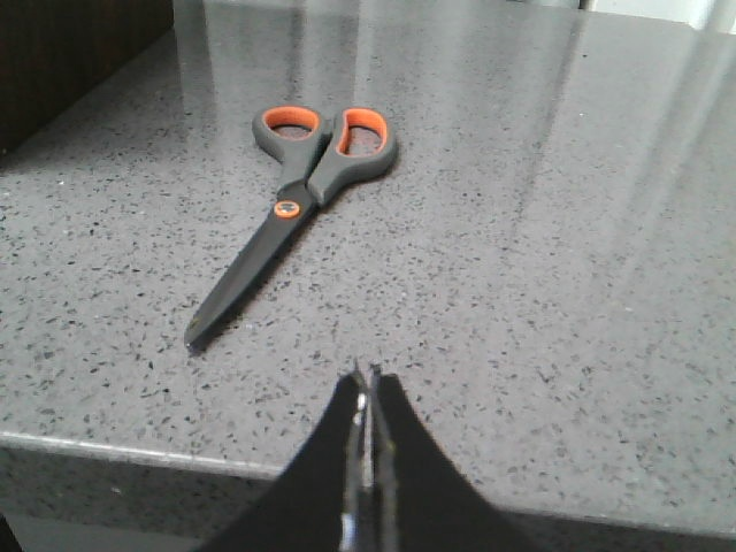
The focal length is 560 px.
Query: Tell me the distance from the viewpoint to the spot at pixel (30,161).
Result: 0.261 metres.
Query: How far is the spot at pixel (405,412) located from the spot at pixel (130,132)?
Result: 0.255 metres.
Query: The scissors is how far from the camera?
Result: 0.240 metres.
